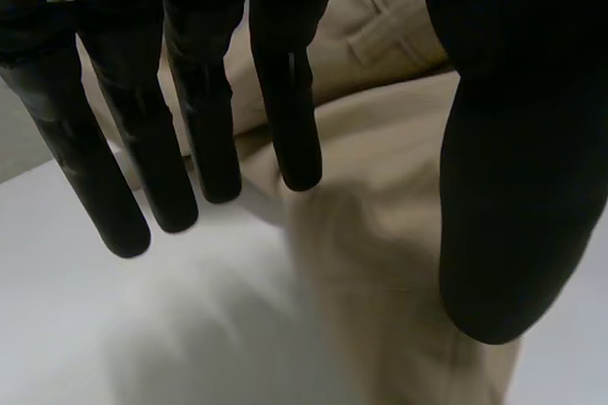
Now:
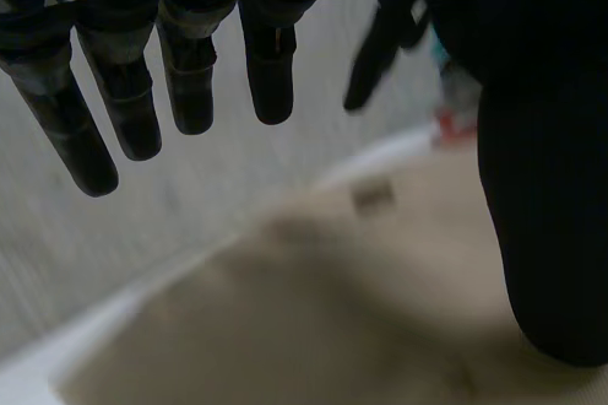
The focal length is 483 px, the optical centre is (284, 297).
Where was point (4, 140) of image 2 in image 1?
out of view
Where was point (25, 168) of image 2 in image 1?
out of view
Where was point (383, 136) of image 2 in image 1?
out of view
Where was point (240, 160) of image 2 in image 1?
out of view
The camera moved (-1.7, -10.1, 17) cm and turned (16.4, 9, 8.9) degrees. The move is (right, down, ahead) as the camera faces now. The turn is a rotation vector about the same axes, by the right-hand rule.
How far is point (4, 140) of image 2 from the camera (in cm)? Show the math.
Same point in image 1: out of view, so can't triangulate
Estimated depth ≈ 50.3 cm
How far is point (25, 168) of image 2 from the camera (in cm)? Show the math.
Same point in image 1: out of view, so can't triangulate
Estimated depth ≈ 51.7 cm
